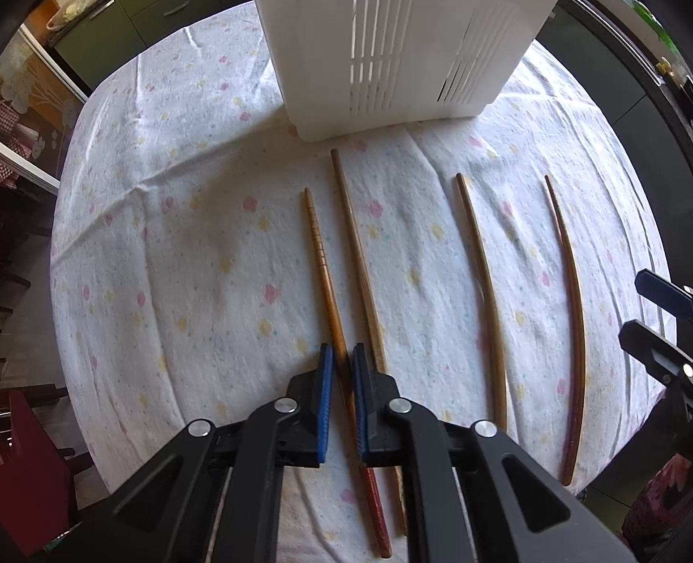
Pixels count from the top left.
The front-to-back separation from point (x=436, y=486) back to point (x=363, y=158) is 9.5 cm.
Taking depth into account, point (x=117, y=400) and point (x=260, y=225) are 14.8 cm apart.
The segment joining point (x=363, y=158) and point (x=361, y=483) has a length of 17.6 cm.
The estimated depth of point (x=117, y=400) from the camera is 11.8 cm.
